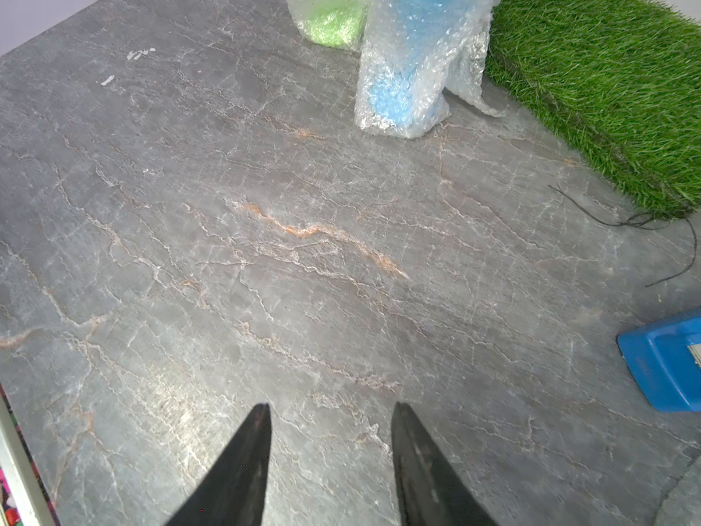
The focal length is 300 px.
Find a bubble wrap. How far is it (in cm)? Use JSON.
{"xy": [426, 40], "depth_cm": 23.7}
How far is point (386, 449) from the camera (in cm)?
21.2
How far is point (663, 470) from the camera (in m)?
0.200
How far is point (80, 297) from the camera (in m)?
0.268
